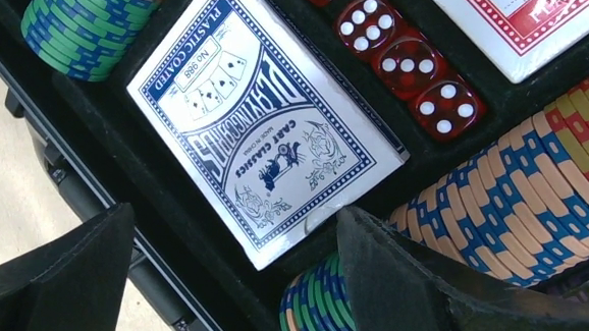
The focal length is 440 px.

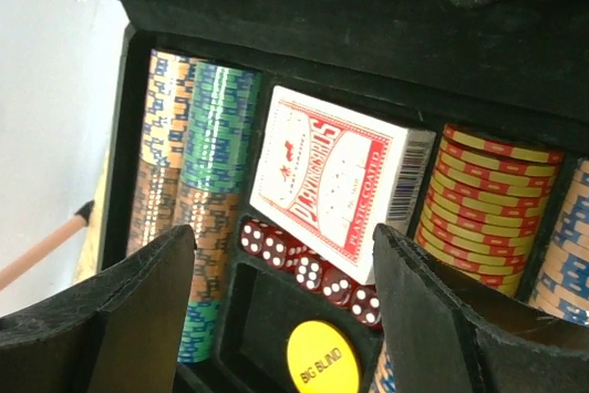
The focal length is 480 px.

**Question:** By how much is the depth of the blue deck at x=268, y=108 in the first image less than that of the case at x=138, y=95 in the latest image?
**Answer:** 15.6 cm

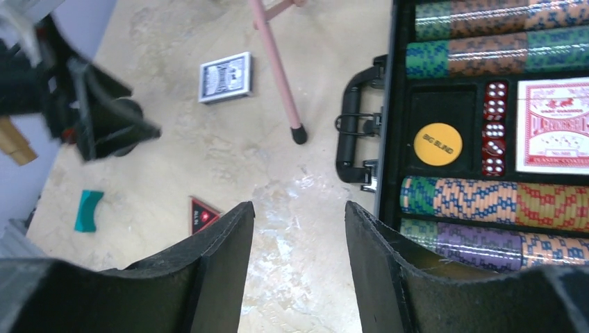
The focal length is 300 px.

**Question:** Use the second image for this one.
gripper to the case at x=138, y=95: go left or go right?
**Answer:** Left

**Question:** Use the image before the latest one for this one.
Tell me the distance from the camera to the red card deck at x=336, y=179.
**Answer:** 21.5 cm

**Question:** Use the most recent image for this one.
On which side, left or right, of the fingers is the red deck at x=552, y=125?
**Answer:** Right

